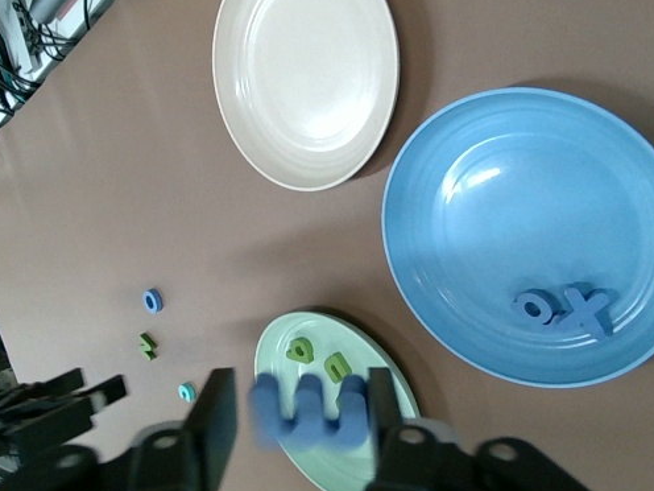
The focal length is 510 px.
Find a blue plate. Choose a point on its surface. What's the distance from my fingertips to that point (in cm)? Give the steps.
Where the fingertips would meet: pixel (300, 391), depth ≈ 16.4 cm
Blue plate: pixel (539, 242), depth ≈ 33.7 cm
Ahead = object depth - fingertip depth = 33.7 - 16.4 = 17.3 cm
Right of the fingertips ≈ 14.7 cm
Down from the fingertips ≈ -3.5 cm
Distance = √(ahead² + right² + down²) = √(17.3² + 14.7² + (-3.5)²) = 23.0 cm
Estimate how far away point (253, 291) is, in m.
0.550
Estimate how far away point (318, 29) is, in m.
0.409
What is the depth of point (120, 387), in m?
0.476
